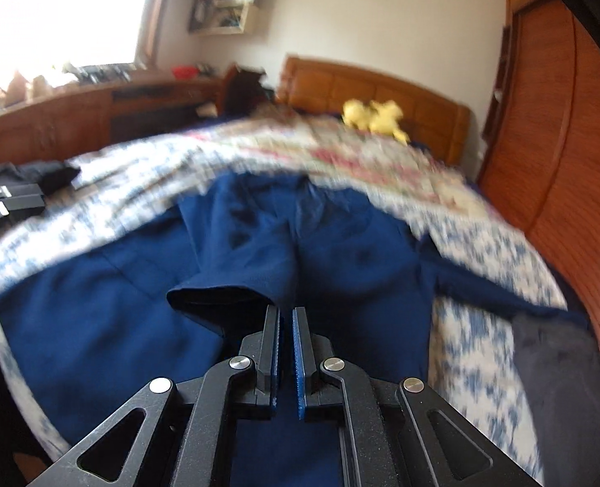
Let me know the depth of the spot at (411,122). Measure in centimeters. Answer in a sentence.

From where the picture was taken, the spot at (411,122) is about 156 cm away.

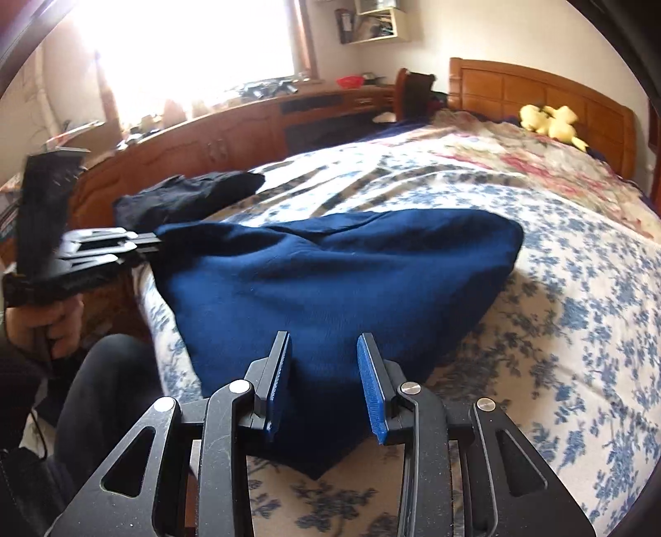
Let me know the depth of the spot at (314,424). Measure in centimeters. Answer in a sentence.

From where the picture was taken, the spot at (314,424) is about 10 cm away.

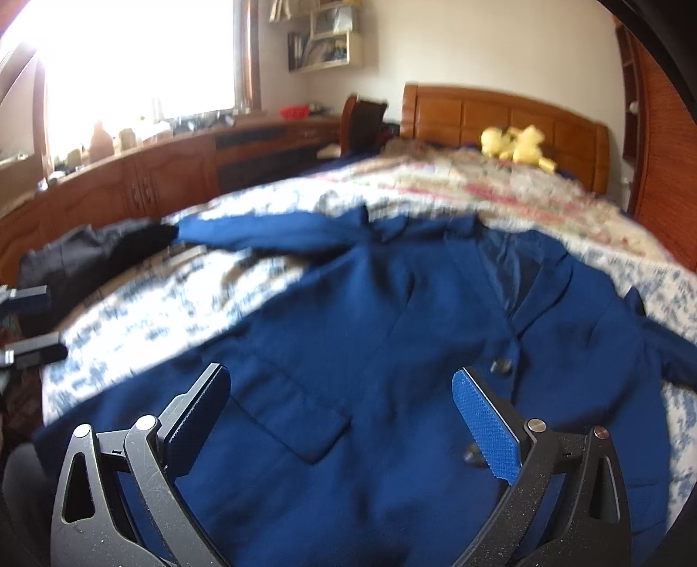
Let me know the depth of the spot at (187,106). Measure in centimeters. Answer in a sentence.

From where the picture was taken, the spot at (187,106) is about 118 cm away.

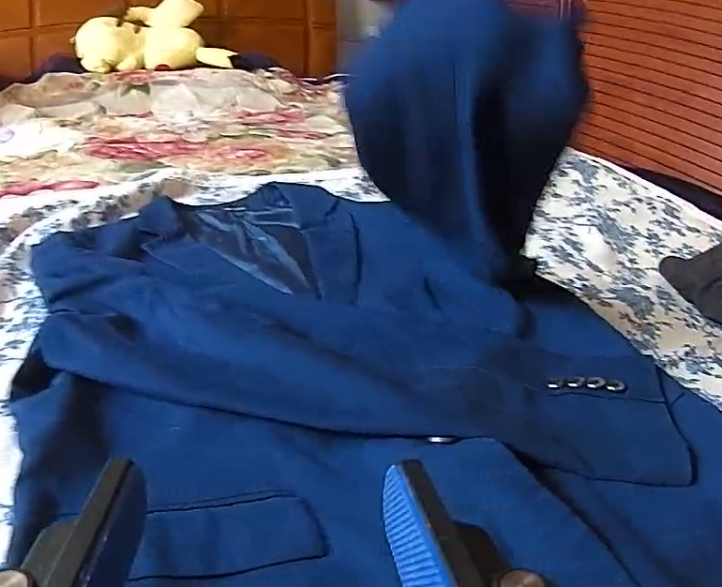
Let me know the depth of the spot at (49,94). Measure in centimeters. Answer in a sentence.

From where the picture was taken, the spot at (49,94) is about 128 cm away.

